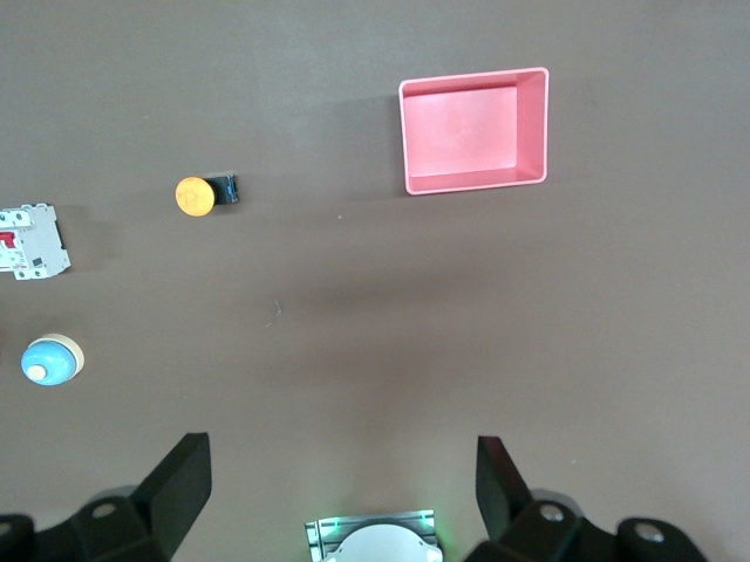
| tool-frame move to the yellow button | left by 16.9 centimeters, up by 11.4 centimeters and forward by 30.1 centimeters |
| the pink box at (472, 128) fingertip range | 43.4 centimeters |
